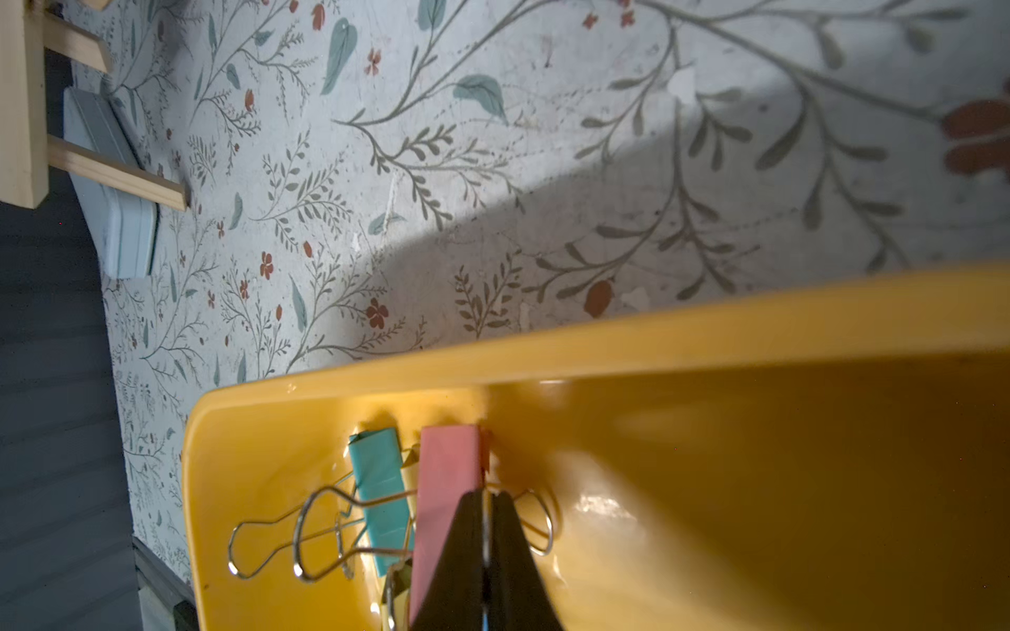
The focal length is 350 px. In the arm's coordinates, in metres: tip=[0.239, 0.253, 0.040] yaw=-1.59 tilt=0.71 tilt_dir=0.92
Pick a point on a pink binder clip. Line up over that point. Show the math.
Pink binder clip: at (445, 491)
Spot straight below the gripper: (538, 468)
Offset right in the image ≈ -0.014 m
Offset up in the image ≈ 0.002 m
Image right, in the arm's axes = (cos(yaw), sin(yaw)) = (cos(-1.59), sin(-1.59)) = (-0.019, -1.000)
Image up, in the arm's axes = (-sin(yaw), cos(yaw)) = (1.000, -0.019)
Move = offset right × image right + offset up × image up = -0.014 × (-0.019, -1.000) + 0.002 × (1.000, -0.019) = (0.002, 0.014) m
Target = tip + move = (0.239, 0.253) + (0.002, 0.014) = (0.241, 0.267) m
Distance to move = √(0.002² + 0.014²) = 0.014 m
Lined up before the move (within 0.02 m)? 0.014 < 0.02, so yes
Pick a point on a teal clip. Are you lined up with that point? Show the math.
Teal clip: at (380, 491)
Spot straight below the gripper: (538, 468)
Offset right in the image ≈ -0.065 m
Offset up in the image ≈ -0.022 m
Image right, in the arm's axes = (cos(yaw), sin(yaw)) = (cos(-1.59), sin(-1.59)) = (-0.019, -1.000)
Image up, in the arm's axes = (-sin(yaw), cos(yaw)) = (1.000, -0.019)
Move = offset right × image right + offset up × image up = -0.065 × (-0.019, -1.000) + (-0.022) × (1.000, -0.019) = (-0.021, 0.065) m
Target = tip + move = (0.239, 0.253) + (-0.021, 0.065) = (0.218, 0.318) m
Distance to move = √((-0.021)² + 0.065²) = 0.068 m
Lined up (within 0.02 m)? 0.068 ≥ 0.02, so no
